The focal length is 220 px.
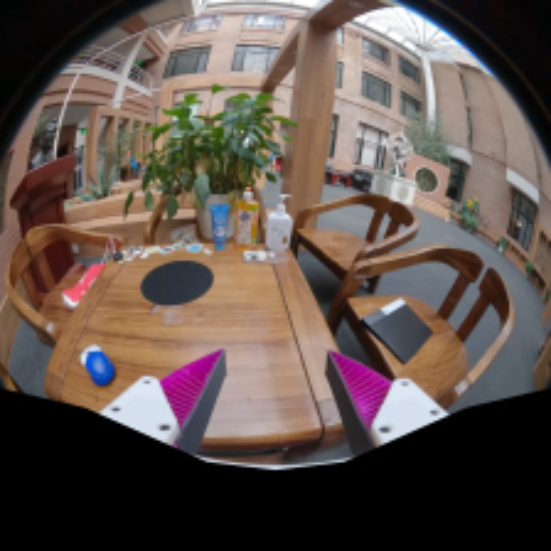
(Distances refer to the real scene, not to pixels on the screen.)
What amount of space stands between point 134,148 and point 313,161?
6061mm

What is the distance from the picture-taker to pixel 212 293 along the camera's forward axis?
53.0 cm

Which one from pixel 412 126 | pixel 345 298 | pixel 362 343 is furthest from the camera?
pixel 412 126

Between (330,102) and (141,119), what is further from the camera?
(141,119)

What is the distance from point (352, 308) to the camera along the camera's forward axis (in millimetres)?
785

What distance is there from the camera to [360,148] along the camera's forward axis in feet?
20.493

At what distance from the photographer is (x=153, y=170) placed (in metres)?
0.982

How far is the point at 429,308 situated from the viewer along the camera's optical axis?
33.41 inches

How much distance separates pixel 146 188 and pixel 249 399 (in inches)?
49.49

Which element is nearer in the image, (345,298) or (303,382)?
(303,382)

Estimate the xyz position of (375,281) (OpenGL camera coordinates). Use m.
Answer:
(0.765, -0.052, -1.539)

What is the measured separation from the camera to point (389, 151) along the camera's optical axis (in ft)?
15.564

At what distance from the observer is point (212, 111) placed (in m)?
4.896

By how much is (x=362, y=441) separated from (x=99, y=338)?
1.699 feet

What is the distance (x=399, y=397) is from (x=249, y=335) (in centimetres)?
37.3

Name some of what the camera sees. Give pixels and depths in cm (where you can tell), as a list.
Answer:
- wooden counter (234, 333): 43.1 cm
- round black mat (178, 284): 54.3 cm
- blue mouse (99, 365)

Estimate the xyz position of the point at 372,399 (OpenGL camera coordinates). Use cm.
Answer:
(4.9, -6.3, -8.6)

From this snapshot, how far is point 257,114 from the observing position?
34.02 inches
